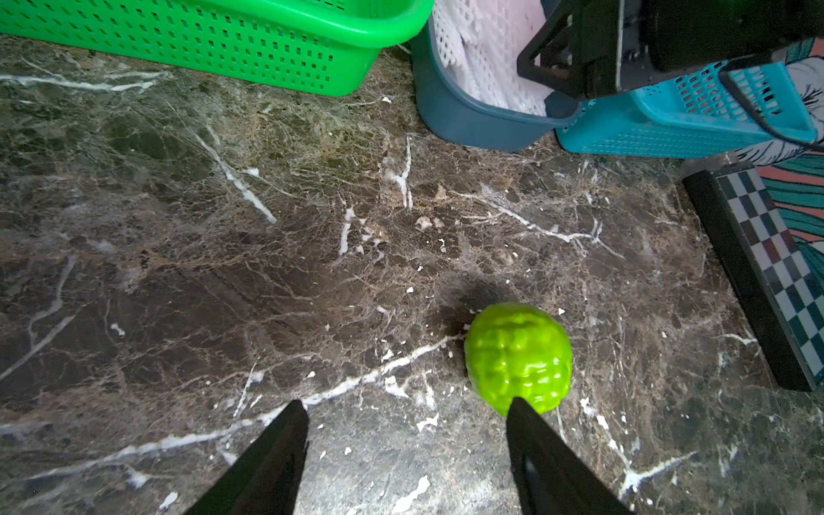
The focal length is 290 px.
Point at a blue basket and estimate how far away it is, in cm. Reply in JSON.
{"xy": [682, 119], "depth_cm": 25.4}
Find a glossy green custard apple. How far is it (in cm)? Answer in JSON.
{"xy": [516, 346], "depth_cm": 18.8}
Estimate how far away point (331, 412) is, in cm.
19.9
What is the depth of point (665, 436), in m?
0.291
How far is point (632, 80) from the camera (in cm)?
16.8
